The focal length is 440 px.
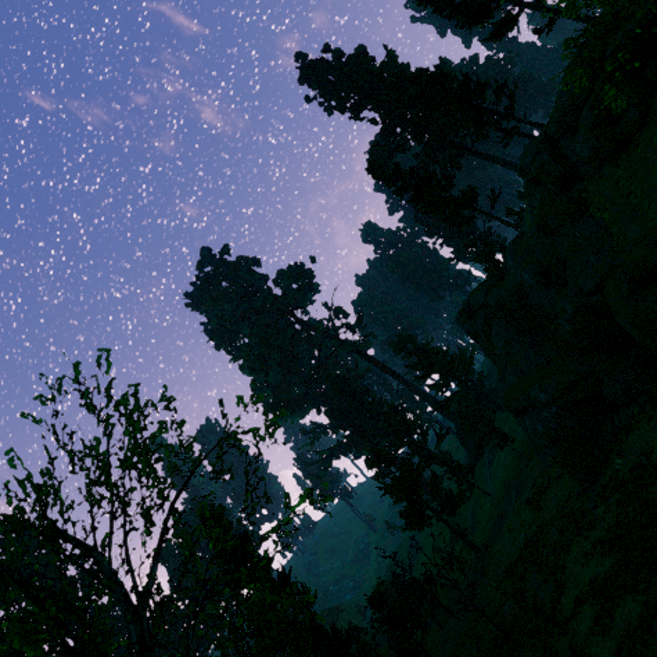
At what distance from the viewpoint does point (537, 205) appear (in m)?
31.9

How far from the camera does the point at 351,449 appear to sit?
74.0m

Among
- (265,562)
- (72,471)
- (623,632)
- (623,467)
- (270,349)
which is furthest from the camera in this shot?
(270,349)

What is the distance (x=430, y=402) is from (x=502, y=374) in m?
35.7

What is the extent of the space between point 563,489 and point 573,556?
26.4ft

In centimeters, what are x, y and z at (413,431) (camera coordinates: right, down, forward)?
(1195, 1461, 6647)

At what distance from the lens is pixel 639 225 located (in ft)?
84.1

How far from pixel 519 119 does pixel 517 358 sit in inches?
805

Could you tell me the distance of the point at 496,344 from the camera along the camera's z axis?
120 feet

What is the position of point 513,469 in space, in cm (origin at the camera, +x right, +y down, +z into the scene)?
(1518, 1154, 3949)

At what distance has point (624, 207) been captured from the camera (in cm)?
2646

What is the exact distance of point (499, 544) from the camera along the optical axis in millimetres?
34430

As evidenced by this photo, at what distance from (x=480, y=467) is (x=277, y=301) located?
38929 mm

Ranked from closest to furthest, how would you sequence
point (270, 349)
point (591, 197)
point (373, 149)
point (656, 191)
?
1. point (656, 191)
2. point (591, 197)
3. point (373, 149)
4. point (270, 349)

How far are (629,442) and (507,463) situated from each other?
75.0ft

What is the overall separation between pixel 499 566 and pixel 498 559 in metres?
1.28

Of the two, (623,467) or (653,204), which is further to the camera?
(653,204)

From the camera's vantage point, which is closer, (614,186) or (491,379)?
(614,186)

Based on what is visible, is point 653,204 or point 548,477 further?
point 548,477

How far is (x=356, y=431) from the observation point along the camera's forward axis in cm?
7297

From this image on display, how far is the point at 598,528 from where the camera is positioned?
60.6 feet

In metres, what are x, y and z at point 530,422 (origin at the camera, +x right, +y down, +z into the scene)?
(10.27, 4.72, 24.41)

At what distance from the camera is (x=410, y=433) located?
218 feet
